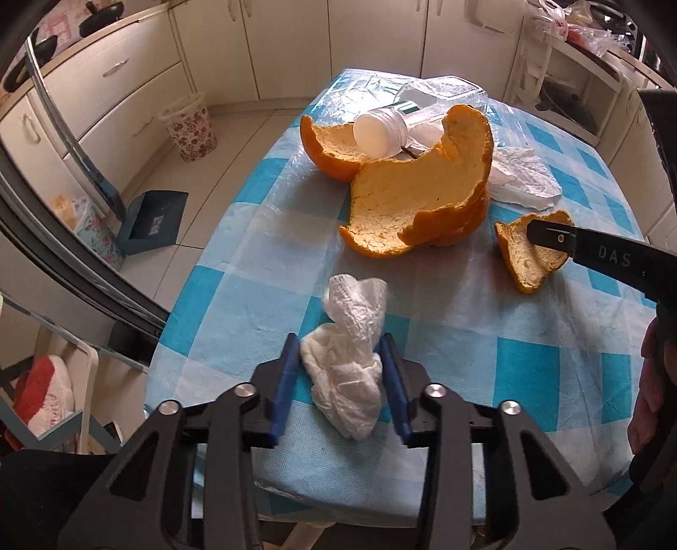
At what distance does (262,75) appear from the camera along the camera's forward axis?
89.2cm

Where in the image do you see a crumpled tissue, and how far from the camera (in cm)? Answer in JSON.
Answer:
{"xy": [348, 351], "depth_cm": 11.3}

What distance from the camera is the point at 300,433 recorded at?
0.348 ft

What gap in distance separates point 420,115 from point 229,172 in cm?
87.3

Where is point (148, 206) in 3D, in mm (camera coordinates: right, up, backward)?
(-692, 253, -752)

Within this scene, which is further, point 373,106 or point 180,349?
point 373,106

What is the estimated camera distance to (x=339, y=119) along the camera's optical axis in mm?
236

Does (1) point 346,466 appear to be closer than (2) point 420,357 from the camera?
Yes

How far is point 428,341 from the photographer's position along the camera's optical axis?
0.129 m

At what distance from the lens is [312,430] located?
107 mm

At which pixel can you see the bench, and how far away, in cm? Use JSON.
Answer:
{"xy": [528, 338], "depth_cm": 12.6}

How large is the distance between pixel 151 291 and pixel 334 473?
0.781m

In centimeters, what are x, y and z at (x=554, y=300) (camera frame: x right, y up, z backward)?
(15.4, -1.8, -13.6)

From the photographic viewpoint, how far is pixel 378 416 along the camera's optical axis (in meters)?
0.103

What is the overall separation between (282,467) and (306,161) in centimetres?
21.1

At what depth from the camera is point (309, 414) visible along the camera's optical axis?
0.111 metres

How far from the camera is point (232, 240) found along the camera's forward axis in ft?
0.531

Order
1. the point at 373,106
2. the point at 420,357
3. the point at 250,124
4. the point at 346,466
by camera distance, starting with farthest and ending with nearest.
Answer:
the point at 250,124 → the point at 373,106 → the point at 420,357 → the point at 346,466
